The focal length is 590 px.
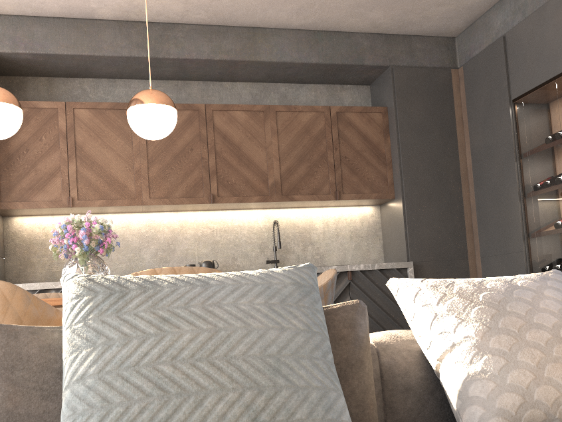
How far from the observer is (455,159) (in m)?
5.46

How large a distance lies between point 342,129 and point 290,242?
1140 mm

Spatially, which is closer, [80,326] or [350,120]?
[80,326]

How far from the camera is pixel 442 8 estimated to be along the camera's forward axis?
5124 millimetres

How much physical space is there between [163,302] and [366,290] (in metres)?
4.06

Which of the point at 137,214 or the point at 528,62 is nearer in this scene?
the point at 528,62

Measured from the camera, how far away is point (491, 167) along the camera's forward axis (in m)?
5.12

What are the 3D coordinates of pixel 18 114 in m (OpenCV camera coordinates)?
(-1.18, -0.43, 2.70)

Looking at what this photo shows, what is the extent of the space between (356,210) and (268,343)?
4730 mm

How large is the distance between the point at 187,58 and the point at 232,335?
432cm

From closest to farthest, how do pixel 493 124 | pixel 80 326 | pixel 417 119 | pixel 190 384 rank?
pixel 190 384
pixel 80 326
pixel 493 124
pixel 417 119

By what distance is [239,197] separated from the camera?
5068mm

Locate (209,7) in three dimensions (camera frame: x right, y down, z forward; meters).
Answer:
(-0.57, -1.61, 4.83)

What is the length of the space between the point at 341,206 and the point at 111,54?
2.42 meters

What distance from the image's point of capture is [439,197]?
5363mm

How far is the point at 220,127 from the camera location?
16.8ft

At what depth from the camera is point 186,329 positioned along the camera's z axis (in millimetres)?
1021

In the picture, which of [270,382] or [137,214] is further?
[137,214]

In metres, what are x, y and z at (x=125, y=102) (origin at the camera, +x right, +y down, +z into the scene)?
(-1.38, -0.96, 5.32)

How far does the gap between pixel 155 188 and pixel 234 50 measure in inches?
53.6

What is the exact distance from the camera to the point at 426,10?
5.14 metres

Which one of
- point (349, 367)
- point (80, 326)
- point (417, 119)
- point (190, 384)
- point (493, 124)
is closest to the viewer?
point (190, 384)

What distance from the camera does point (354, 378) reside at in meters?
1.20
